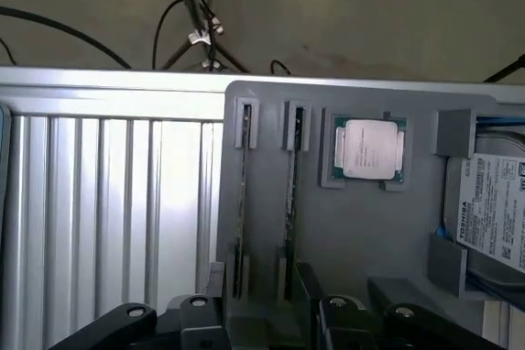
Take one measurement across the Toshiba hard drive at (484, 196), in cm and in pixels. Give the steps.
Real size ~ 9.7 cm
Endpoints: (484, 130), (484, 285)
Apparent size = 285 - 130 = 155 px
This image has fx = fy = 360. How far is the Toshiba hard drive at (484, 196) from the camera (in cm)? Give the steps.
Distance = focal length * real size / apparent size = 360 * 9.7 / 155 = 22.5 cm
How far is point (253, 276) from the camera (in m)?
0.270
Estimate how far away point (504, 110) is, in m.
0.280
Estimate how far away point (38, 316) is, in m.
0.275
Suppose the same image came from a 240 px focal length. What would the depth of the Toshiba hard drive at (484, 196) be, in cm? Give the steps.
Distance = focal length * real size / apparent size = 240 * 9.7 / 155 = 15.0 cm
